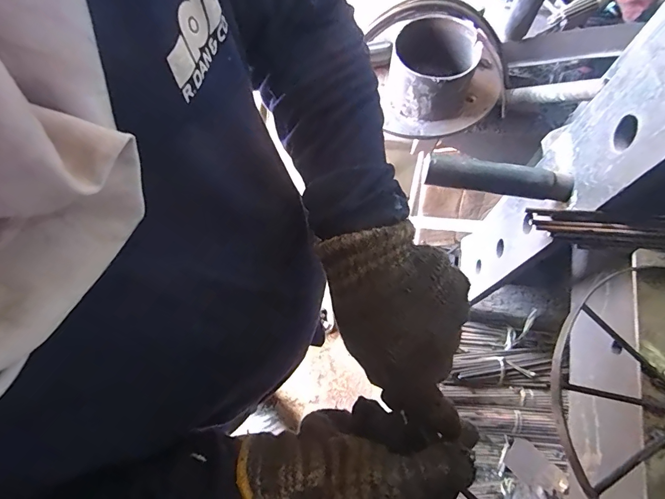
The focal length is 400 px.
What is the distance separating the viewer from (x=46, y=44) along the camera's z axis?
0.411 ft

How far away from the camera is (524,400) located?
2.707ft

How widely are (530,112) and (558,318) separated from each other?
1.430 ft

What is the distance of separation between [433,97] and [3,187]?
0.498 meters

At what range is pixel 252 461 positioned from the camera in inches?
11.07

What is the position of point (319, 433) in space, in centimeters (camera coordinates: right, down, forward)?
(-1.0, 14.0, 30.0)

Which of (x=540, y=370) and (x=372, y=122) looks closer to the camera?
(x=372, y=122)

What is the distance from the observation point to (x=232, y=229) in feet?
0.866

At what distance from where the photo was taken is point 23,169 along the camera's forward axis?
0.381 ft

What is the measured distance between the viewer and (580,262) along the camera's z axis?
530mm

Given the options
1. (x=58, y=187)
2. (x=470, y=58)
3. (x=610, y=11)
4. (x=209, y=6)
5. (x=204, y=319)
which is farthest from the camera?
(x=610, y=11)

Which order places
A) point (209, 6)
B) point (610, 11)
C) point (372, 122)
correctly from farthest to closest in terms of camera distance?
point (610, 11) → point (372, 122) → point (209, 6)

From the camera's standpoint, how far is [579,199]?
0.419 meters

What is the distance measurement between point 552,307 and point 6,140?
929 millimetres

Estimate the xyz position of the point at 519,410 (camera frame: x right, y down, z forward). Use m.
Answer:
(0.386, 0.334, 0.822)

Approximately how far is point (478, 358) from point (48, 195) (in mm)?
864

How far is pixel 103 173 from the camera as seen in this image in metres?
0.136

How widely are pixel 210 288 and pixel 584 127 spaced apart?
0.414 metres

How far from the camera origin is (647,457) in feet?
0.986

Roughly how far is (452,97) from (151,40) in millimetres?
456

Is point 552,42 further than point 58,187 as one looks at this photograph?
Yes

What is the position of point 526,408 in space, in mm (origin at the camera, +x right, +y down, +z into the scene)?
(402, 330, 822)
